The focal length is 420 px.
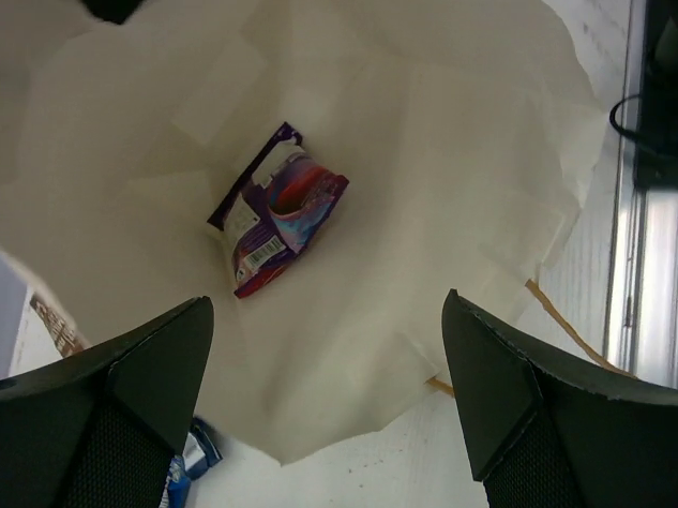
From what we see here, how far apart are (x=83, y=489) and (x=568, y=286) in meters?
0.346

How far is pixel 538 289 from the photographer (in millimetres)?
340

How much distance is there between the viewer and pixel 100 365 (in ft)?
0.284

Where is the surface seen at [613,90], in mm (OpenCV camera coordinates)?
(226, -134, 336)

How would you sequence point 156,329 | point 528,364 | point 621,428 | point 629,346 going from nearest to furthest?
point 621,428, point 528,364, point 156,329, point 629,346

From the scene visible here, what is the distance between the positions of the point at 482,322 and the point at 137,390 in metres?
0.089

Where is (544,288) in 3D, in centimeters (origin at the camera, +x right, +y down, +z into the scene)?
(17.0, 2.9, 33.9)

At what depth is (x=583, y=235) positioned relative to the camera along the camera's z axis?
334mm

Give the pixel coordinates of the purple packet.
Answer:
(277,221)

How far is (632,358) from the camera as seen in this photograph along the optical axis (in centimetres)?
30.5

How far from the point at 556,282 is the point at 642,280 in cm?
5.9

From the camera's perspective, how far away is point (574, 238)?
336 mm

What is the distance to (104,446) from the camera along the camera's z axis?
0.284 feet

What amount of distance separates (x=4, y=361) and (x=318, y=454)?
1.619ft

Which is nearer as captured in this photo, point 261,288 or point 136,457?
point 136,457

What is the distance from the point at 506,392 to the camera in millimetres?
95

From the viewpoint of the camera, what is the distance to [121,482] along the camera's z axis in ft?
0.303

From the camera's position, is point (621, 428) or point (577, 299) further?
point (577, 299)
